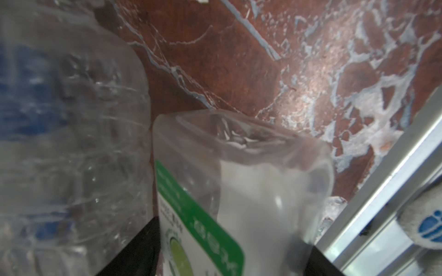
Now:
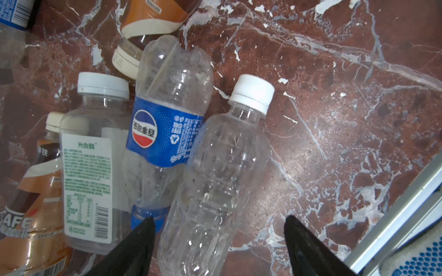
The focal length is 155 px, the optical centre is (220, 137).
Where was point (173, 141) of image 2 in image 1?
out of view
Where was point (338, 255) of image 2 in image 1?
[327, 212]
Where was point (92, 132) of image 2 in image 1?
out of view
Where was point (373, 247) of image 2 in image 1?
[384, 190]
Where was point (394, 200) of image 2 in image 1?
[423, 100]
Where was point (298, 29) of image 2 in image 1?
out of view
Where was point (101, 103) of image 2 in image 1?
out of view
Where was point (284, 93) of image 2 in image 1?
out of view
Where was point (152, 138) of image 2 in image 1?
out of view
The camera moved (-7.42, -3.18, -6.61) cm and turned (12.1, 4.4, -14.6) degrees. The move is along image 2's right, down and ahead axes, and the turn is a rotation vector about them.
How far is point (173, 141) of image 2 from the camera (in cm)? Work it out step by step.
In image 1: out of view, so can't triangulate
Depth by eye ~ 11.5 cm
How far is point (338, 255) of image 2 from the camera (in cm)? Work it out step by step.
In image 1: (327, 212)
Lens distortion: small, but non-square pixels can throw off triangulation
Depth by eye ~ 15.7 cm
